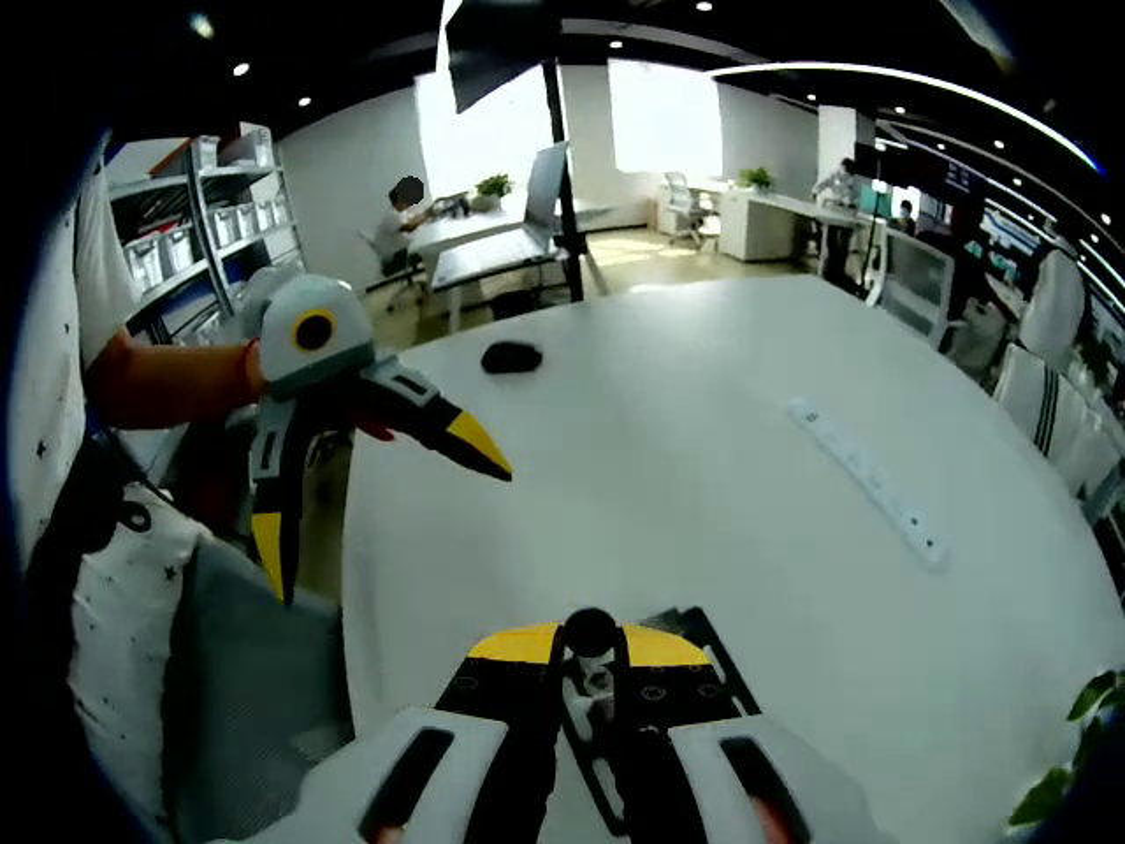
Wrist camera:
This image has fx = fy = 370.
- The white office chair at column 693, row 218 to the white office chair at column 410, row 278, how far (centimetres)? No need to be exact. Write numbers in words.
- three hundred ten centimetres
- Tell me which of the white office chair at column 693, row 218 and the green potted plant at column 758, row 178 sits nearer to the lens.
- the green potted plant
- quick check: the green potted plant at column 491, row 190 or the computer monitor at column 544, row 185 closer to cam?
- the computer monitor
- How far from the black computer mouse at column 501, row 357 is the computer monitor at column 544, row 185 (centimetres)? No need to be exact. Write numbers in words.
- forty-nine centimetres
